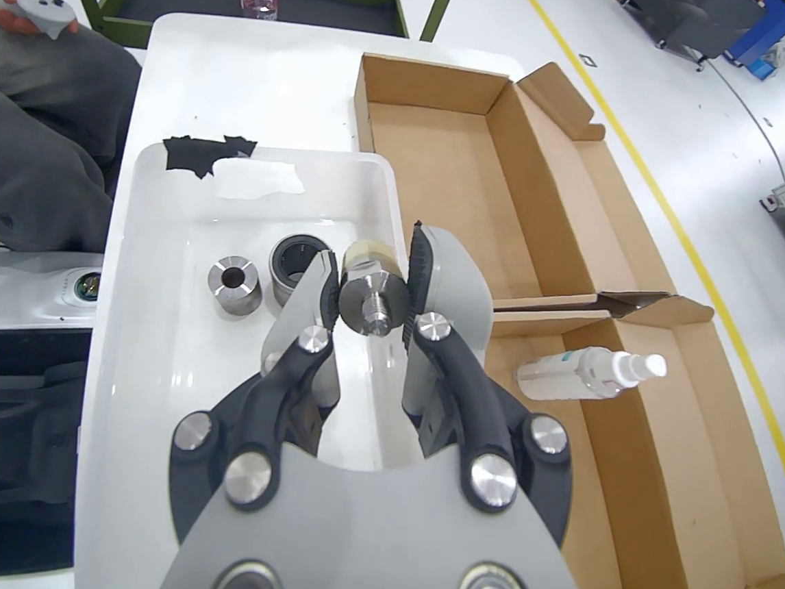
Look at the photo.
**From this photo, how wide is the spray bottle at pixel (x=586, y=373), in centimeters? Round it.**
That'd be about 4 cm.

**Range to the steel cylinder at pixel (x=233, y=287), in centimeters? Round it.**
The depth is 28 cm.

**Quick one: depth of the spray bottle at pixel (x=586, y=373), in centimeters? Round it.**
The camera is 25 cm from the spray bottle at pixel (x=586, y=373).

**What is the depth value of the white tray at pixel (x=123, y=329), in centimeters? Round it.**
About 23 cm from the camera.

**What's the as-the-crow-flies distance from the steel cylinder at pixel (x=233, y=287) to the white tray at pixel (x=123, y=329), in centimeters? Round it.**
roughly 8 cm

